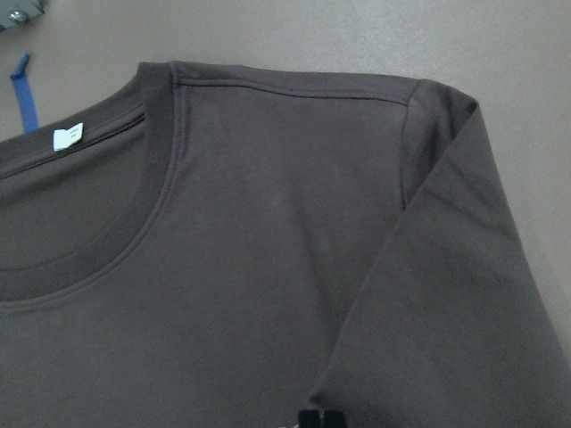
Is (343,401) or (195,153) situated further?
(195,153)

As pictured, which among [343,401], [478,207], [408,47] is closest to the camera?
[343,401]

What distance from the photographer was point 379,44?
22.2 centimetres

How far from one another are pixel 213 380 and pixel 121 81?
176 millimetres

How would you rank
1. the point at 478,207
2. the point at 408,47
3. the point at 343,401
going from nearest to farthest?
the point at 343,401, the point at 478,207, the point at 408,47

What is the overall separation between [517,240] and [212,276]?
0.148 meters

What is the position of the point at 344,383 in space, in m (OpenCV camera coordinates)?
(0.025, 0.073, 0.176)

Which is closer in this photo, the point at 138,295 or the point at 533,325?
the point at 533,325

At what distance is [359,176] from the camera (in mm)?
211

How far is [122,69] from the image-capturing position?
245 mm

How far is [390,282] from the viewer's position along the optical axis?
19.3 centimetres

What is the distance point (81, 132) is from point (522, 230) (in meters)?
0.242

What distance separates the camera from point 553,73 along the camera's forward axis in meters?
0.205

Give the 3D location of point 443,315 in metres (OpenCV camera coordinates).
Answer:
(0.072, 0.047, 0.188)

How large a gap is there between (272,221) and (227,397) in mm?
90

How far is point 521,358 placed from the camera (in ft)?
0.590

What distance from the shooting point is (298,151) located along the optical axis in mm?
218

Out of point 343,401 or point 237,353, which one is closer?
point 343,401

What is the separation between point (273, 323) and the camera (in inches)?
8.10

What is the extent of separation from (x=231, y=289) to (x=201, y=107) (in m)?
0.103

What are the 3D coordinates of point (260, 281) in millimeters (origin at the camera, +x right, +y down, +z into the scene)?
(-14, 35, 210)

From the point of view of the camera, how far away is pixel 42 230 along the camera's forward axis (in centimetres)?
23.6

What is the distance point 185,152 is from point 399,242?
0.124 meters
